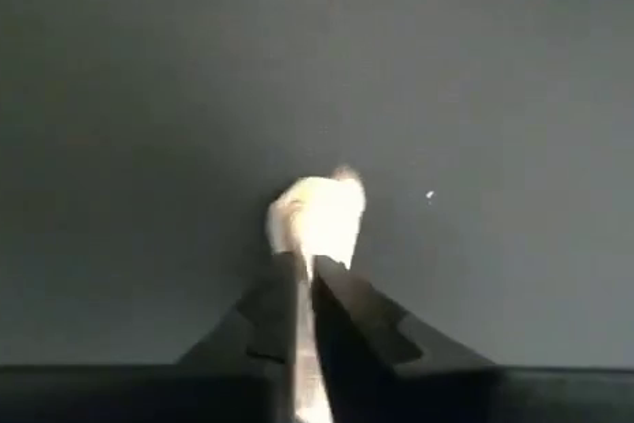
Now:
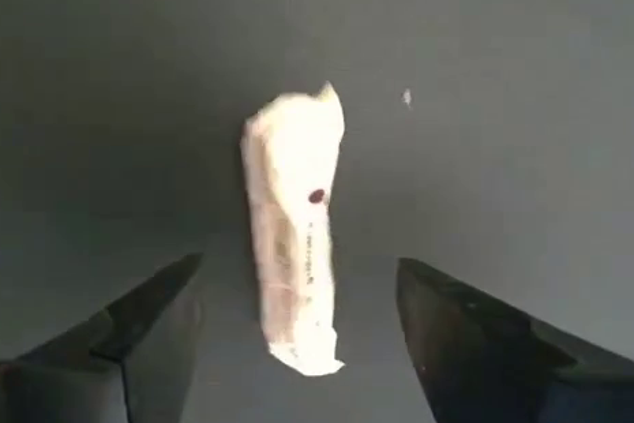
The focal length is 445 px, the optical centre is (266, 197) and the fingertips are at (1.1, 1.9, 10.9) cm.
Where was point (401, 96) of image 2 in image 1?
[424, 197]
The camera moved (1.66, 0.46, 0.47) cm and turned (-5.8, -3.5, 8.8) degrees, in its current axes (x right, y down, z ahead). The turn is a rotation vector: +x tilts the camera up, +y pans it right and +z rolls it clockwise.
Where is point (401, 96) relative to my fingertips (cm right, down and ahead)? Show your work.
Same point in image 1: (424, 197)
Lens distortion: small
With the camera's turn undone = (424, 197) rotated by (5.8, 3.5, -8.8) degrees = (451, 124)
Disparity in x = 451 - 401 = 50 px
Pixels from centre = 451 - 266 = 185 px
Depth = (focal length · move right - pixels from centre · move ahead) / disparity = (445 · 1.66 - 185 · 0.47) / 50 = (738.7 - 86.95) / 50 = 651.75 / 50 = 13.0 cm
Right of the camera = (x - centre x) · depth / focal length = (401 - 266) · 13.0 / 445 = 3.9 cm
Down from the camera = (y - centre y) · depth / focal length = (96 - 197) · 13.0 / 445 = -3.0 cm
From the fingertips = (right, down, depth) - fingertips = (3.9, -3.0, 13.0) - (1.1, 1.9, 10.9) = (2.8, -4.9, 2.1) cm
Between the fingers? no
